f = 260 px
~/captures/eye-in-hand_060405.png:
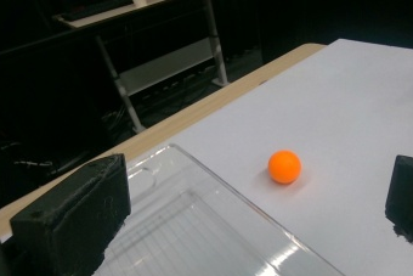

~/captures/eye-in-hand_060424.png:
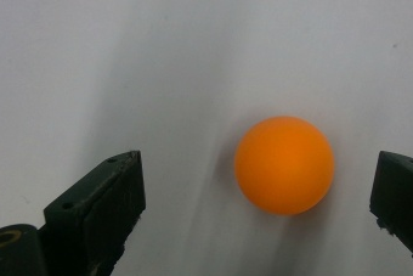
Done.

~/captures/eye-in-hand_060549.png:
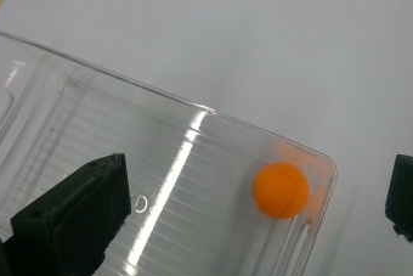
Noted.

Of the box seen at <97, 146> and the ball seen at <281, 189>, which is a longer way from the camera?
Looks like the box.
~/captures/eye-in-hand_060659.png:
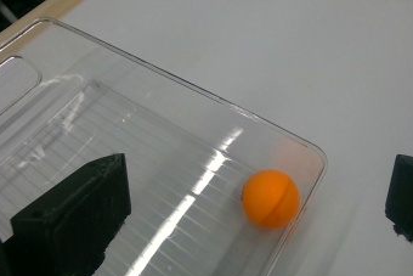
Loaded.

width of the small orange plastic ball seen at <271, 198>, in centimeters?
About 3.8 cm.
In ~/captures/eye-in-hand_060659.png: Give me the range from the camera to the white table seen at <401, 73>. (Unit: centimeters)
Looks like 26.3 cm.
